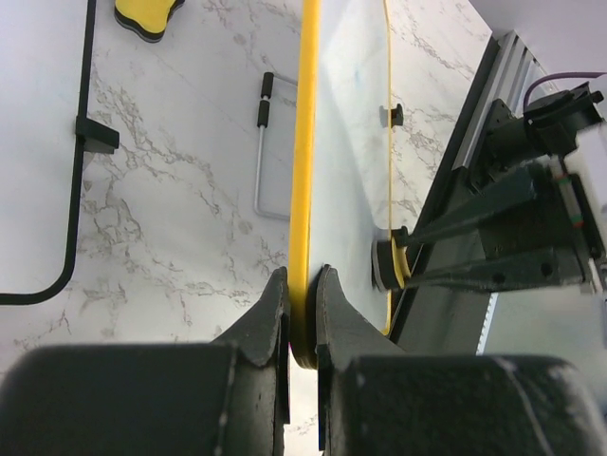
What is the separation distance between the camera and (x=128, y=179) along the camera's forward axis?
0.289 m

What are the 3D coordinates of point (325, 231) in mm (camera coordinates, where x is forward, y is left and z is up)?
(155, -7, -1)

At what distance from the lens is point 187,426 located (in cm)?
3.5

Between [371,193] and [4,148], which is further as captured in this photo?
[371,193]

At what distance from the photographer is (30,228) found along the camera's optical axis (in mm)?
206

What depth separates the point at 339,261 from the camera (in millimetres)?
174

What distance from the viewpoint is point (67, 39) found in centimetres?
25.0

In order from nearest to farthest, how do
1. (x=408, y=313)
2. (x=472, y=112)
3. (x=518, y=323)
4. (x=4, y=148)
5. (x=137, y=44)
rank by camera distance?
(x=4, y=148)
(x=137, y=44)
(x=408, y=313)
(x=518, y=323)
(x=472, y=112)

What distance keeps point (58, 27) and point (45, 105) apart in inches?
2.42

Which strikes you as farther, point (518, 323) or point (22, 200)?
point (518, 323)

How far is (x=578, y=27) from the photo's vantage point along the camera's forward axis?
2.162ft

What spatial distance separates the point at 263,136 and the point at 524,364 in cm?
34.7

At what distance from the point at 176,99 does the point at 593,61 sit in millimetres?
773

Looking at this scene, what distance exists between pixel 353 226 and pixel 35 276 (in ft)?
0.586

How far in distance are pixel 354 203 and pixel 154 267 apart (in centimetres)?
16.7

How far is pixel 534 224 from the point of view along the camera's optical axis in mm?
225

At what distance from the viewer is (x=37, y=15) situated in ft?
0.764

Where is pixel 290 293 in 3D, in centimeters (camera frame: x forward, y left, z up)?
(12.8, 0.6, -2.2)

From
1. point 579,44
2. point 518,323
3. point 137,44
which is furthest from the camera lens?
point 579,44

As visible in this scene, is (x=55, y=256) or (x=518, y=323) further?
(x=518, y=323)

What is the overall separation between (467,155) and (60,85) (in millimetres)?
479

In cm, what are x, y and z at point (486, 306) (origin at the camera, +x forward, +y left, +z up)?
(47.4, -22.7, -9.8)

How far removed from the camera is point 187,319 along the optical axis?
0.290m
